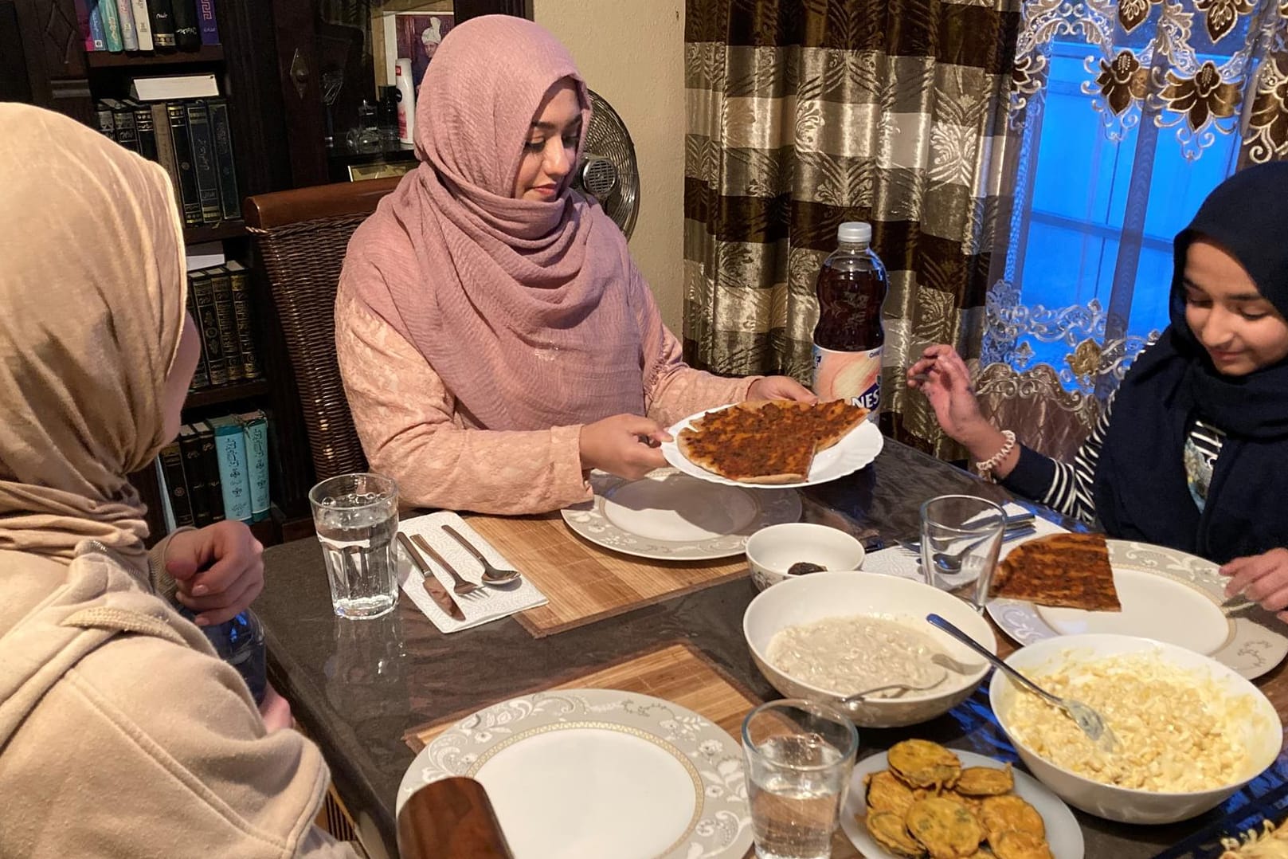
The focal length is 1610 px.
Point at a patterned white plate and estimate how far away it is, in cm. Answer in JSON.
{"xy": [676, 515], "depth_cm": 179.3}
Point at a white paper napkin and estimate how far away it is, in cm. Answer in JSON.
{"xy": [912, 563], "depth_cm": 165.5}
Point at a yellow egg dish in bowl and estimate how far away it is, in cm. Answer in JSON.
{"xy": [1146, 721], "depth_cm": 139.0}
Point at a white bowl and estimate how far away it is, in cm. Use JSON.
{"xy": [1122, 796], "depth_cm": 128.2}
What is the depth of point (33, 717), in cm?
115.1
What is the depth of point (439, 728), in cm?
141.9
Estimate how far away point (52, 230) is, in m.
1.238
